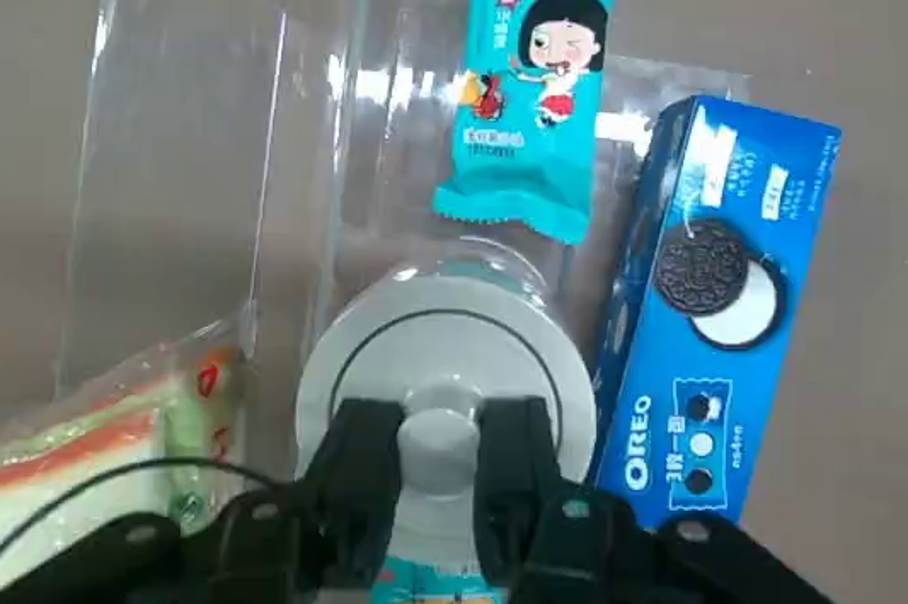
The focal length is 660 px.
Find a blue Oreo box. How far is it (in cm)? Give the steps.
Position in the image: (731, 193)
Endpoints: (612, 294), (787, 339)
Span in pixels = √((787 - 612)² + (339 - 294)²) = 181 px
True span ≈ 7.6 cm
Depth = focal length × true span / span in pixels = 660 × 7.6 / 181 = 27.7 cm
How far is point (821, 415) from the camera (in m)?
0.351
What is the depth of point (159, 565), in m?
0.090
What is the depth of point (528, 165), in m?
0.218
